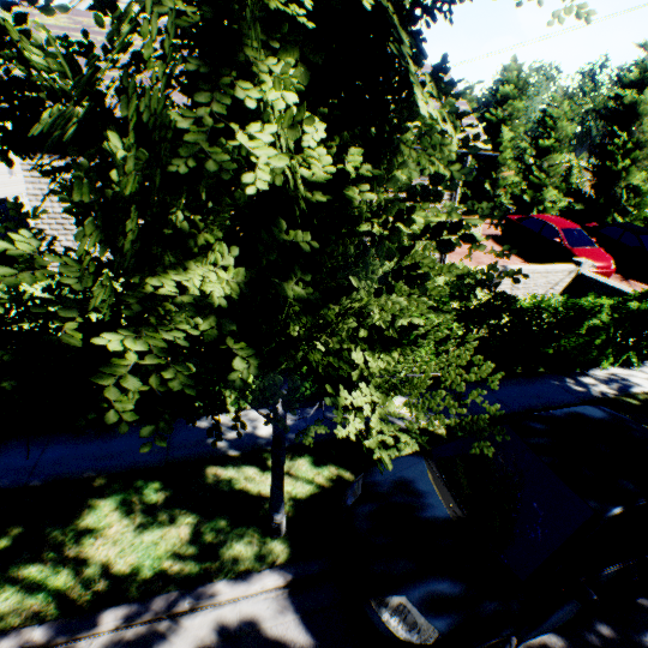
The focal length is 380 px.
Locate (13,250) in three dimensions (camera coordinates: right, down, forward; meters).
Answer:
(-1.14, -0.27, 1.45)

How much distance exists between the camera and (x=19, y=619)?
3.76 metres

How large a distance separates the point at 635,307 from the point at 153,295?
1071cm

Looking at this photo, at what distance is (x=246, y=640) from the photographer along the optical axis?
3756 mm

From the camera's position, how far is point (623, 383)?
8631mm

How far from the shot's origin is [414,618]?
321 centimetres

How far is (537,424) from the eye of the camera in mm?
4423

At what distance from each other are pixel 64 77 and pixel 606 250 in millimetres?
20553

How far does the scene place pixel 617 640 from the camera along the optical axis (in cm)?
385

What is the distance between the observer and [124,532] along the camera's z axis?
467cm

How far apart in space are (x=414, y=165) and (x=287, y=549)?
4357 mm

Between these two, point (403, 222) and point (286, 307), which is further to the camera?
point (286, 307)

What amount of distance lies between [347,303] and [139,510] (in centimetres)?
407

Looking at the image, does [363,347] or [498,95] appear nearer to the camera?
[363,347]

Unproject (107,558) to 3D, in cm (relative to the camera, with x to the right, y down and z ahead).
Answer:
(-242, 263, 435)

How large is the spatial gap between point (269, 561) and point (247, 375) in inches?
132

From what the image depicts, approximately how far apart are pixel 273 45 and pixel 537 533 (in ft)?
14.0

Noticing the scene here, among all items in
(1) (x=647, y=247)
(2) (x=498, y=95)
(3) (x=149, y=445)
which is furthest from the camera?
(2) (x=498, y=95)

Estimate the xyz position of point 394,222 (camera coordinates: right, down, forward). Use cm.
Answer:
(40, -58, 220)

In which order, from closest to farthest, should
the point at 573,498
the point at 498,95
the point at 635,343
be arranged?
the point at 573,498, the point at 635,343, the point at 498,95

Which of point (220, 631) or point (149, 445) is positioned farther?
point (220, 631)

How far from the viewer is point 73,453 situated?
587cm

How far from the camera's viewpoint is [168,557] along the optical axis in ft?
14.4
